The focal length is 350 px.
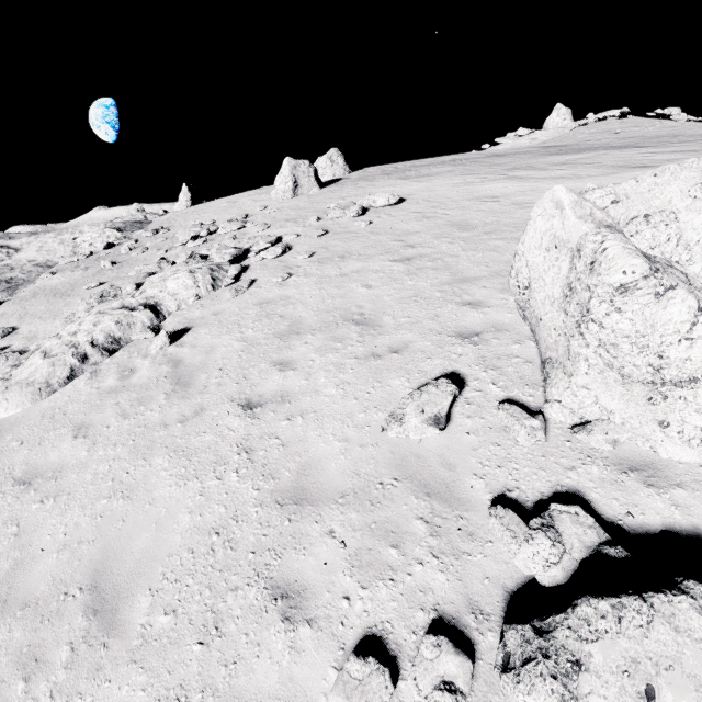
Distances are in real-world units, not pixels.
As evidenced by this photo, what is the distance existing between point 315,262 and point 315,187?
14120 mm

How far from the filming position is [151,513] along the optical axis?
16.7 feet

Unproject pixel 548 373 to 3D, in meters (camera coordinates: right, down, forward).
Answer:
(2.81, 0.32, 4.98)

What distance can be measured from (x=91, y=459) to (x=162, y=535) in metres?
2.64

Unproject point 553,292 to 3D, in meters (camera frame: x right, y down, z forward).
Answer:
(2.76, -0.80, 4.79)

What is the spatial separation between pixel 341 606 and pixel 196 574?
6.13ft

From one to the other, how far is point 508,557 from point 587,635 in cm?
95

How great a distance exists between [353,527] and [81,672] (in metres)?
3.20

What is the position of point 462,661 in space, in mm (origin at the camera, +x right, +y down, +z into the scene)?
(961, 2685, 3031)

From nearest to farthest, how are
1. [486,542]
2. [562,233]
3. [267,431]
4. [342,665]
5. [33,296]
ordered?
1. [342,665]
2. [486,542]
3. [562,233]
4. [267,431]
5. [33,296]

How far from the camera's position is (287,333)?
820 cm

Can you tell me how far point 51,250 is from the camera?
22172 mm

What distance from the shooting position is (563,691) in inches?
101

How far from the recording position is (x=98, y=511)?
210 inches

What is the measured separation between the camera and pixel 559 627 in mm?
2846

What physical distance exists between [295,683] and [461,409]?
3.72 metres

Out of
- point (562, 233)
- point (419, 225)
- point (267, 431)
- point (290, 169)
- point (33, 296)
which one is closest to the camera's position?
point (562, 233)

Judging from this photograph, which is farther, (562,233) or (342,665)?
(562,233)

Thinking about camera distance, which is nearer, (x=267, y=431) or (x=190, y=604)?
(x=190, y=604)

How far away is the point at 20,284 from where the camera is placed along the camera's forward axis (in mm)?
17766

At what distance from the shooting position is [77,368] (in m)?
8.85

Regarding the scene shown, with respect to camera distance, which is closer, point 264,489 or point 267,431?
point 264,489

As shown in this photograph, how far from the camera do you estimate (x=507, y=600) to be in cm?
339
